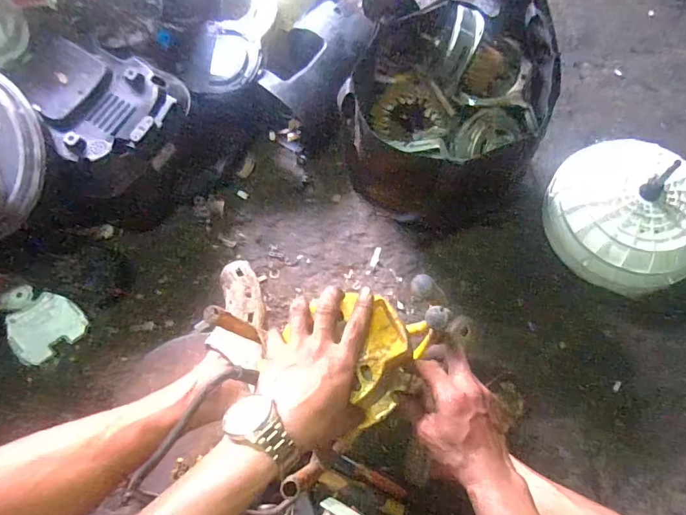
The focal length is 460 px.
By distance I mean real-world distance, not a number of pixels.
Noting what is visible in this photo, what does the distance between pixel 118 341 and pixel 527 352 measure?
0.71 metres

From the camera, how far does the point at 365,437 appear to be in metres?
0.69

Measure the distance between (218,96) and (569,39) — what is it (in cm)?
81.0

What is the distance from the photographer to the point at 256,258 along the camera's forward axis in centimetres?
89.2

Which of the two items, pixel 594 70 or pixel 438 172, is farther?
pixel 594 70

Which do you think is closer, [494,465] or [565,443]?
[494,465]

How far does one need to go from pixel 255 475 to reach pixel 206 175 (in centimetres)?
67.0

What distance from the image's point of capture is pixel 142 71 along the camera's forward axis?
30.62 inches

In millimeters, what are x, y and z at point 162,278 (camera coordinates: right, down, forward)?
(-324, 42, 858)

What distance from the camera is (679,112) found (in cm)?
94.2

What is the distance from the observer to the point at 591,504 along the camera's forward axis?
1.740 feet

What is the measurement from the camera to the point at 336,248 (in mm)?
885

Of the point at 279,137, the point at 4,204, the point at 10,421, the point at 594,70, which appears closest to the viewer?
the point at 4,204

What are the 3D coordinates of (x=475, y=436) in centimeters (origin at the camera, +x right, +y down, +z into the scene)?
(13.0, 17.5, 43.0)

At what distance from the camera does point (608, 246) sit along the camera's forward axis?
0.77 meters

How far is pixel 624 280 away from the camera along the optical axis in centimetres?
76.4

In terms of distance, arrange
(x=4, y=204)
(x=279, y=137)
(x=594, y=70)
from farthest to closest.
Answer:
1. (x=594, y=70)
2. (x=279, y=137)
3. (x=4, y=204)

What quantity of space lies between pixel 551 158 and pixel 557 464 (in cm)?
59.8

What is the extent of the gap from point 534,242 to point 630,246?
16.2 cm

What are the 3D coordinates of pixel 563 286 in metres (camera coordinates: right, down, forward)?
(0.405, 0.056, 0.821)

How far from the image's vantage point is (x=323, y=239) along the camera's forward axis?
0.90m

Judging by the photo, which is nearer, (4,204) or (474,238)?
(4,204)

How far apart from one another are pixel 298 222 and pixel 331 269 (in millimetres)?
120
